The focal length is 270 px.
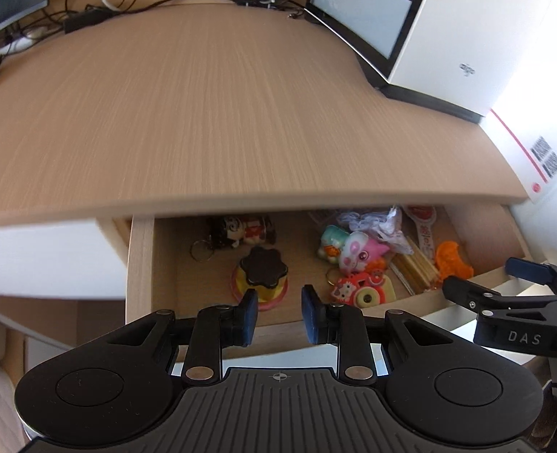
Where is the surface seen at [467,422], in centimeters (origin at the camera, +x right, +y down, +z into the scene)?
(4.1, 4.2, 3.5)

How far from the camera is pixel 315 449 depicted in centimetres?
3.6

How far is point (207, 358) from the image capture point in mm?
66

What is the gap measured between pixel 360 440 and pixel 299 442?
0.038 feet

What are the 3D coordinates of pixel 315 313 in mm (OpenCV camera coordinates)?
(16, 37, 110)

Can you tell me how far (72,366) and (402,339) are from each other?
0.318 ft

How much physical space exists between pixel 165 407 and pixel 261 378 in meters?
0.024

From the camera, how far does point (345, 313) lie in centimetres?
9.8

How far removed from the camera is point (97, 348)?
0.060m

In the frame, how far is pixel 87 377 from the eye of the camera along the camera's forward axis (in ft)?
0.154

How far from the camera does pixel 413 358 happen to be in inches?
2.37

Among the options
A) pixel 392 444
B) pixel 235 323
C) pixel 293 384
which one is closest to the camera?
pixel 392 444

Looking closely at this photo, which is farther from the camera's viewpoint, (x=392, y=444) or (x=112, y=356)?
(x=112, y=356)

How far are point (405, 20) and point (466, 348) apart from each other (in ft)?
0.972

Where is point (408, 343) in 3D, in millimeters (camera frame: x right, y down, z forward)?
(39, 35, 68)

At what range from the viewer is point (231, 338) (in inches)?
3.84

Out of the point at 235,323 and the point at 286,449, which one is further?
the point at 235,323

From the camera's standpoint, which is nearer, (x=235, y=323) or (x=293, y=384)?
(x=293, y=384)

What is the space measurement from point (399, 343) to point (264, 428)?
51mm

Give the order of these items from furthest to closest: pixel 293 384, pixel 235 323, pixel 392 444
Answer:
pixel 235 323
pixel 293 384
pixel 392 444

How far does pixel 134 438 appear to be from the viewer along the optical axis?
3.4 cm

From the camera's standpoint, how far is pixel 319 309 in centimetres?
11.0
